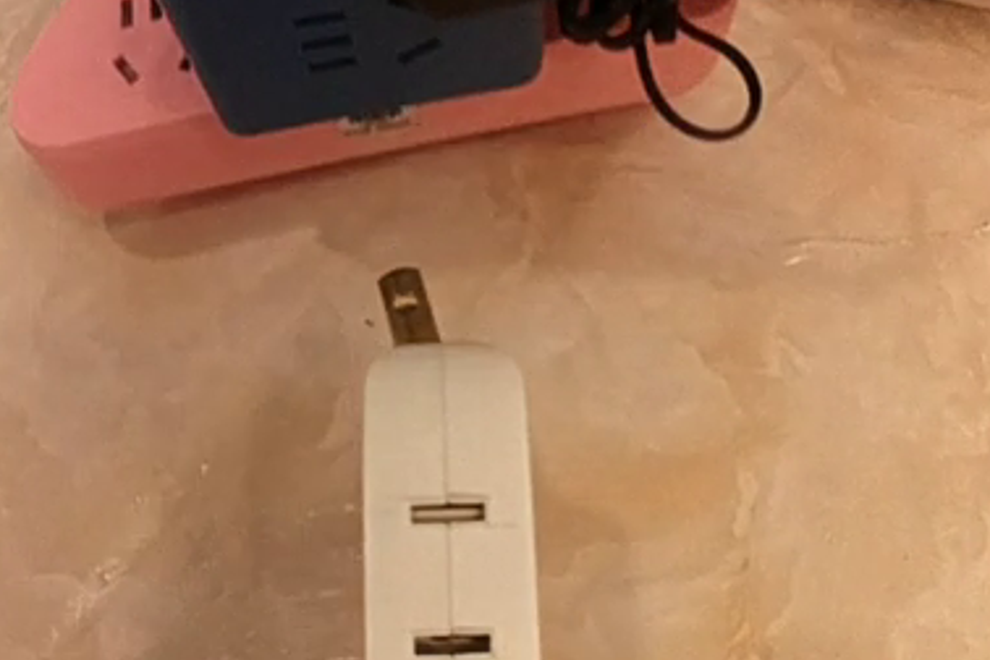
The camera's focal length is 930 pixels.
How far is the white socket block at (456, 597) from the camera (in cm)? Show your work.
Physical size ≈ 1.5 cm
Edges: (368, 599), (535, 596)
Size in the image = √((535 − 368)² + (599 − 596)²) = 167 px
Depth = focal length × physical size ÷ size in the image = 930 × 1.5 ÷ 167 = 8.4 cm
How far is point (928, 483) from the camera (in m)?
0.155
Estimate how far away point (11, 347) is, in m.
0.194
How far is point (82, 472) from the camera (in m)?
0.176
